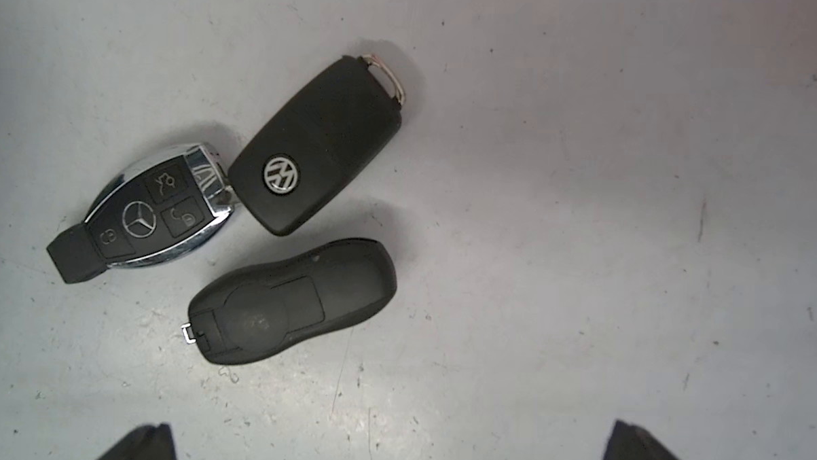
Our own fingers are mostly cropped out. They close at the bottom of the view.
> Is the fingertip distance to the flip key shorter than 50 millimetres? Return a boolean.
false
